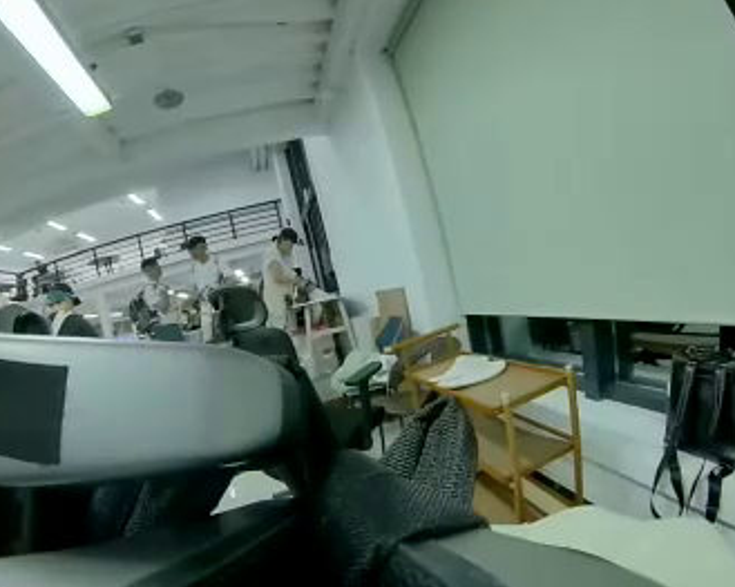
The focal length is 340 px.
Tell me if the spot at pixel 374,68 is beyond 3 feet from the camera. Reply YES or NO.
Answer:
YES
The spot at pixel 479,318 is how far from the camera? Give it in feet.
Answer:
7 feet
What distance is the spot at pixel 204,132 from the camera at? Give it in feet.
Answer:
9 feet
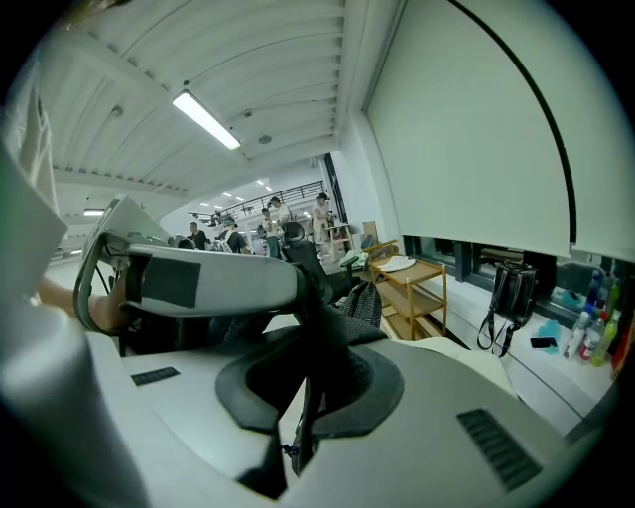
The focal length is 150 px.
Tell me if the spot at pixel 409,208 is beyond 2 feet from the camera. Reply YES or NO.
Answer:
YES
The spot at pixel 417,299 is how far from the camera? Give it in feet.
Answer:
3 feet
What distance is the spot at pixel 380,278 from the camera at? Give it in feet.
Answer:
5 feet
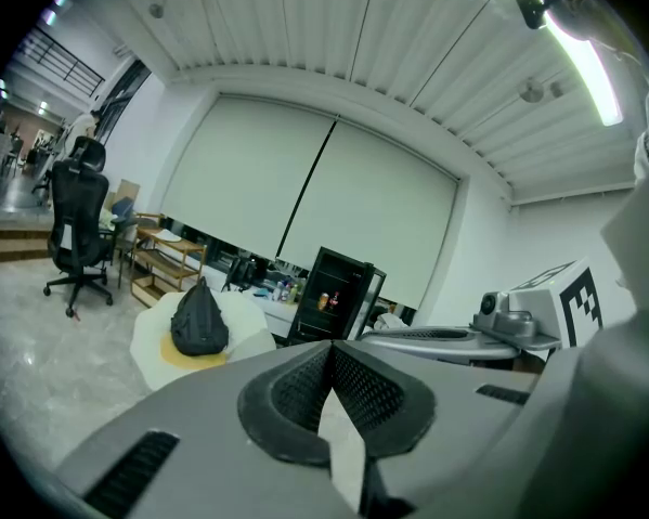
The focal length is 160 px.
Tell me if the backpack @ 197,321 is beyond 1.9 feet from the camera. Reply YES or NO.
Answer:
YES
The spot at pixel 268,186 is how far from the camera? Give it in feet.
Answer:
5 feet
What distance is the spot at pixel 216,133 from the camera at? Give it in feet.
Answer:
5 feet
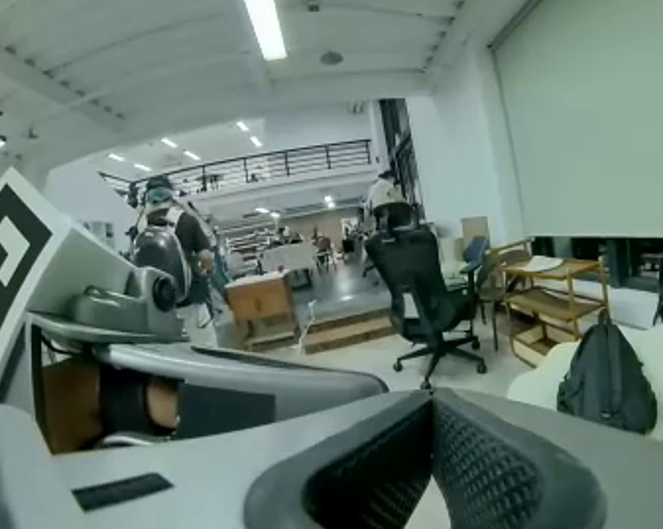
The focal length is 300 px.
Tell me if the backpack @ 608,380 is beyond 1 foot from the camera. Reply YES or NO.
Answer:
YES
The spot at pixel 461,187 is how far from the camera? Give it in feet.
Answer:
9 feet
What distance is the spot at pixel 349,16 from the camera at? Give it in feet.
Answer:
7 feet
